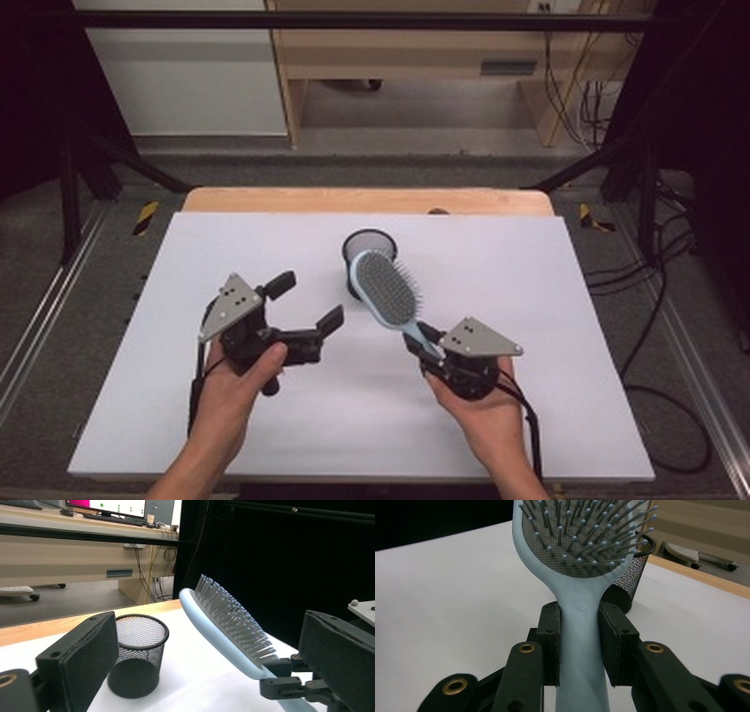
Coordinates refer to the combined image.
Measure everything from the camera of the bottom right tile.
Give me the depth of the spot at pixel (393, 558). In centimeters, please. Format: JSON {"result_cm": 36.5}
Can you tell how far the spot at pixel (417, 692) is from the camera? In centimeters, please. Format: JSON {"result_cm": 17.8}
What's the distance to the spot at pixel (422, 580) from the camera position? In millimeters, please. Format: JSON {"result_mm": 316}
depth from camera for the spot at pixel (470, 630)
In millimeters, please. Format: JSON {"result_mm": 241}
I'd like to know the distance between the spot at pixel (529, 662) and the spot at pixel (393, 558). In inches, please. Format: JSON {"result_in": 17.8}
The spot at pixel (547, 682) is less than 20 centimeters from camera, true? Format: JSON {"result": true}
